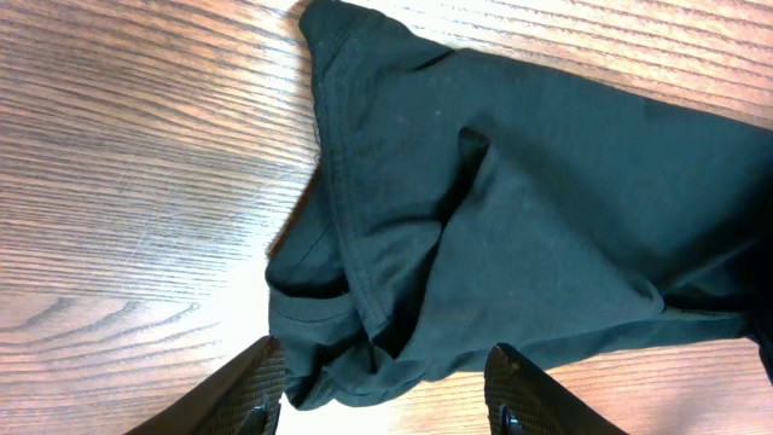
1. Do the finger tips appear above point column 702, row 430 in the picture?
yes
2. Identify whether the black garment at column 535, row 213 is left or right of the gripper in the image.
right
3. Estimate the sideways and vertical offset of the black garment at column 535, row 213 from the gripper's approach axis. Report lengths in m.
right: 0.088 metres; down: 0.027 metres
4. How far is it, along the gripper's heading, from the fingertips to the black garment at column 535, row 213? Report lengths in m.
roughly 0.140 metres
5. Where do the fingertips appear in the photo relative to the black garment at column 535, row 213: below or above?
below
